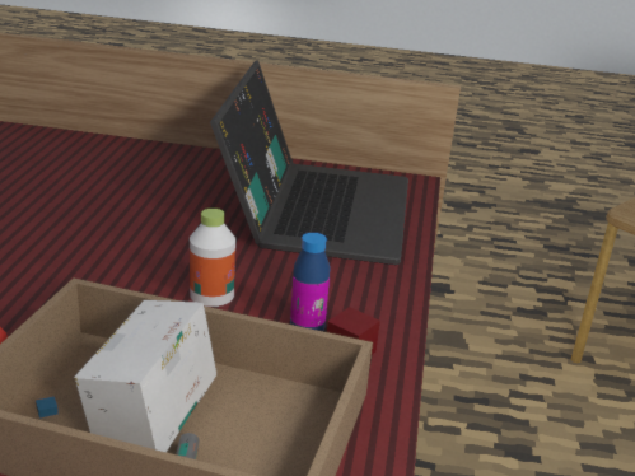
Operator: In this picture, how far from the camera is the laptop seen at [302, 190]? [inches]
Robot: 58.1 inches
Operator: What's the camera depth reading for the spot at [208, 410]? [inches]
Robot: 37.1 inches
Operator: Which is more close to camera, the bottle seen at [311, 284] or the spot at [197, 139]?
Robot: the bottle seen at [311, 284]
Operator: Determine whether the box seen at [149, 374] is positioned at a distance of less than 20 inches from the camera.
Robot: no
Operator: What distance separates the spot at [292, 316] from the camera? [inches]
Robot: 43.1 inches
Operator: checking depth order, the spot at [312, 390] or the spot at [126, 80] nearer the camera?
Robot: the spot at [312, 390]
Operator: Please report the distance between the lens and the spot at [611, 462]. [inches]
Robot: 78.5 inches
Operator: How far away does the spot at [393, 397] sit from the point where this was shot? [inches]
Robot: 39.0 inches
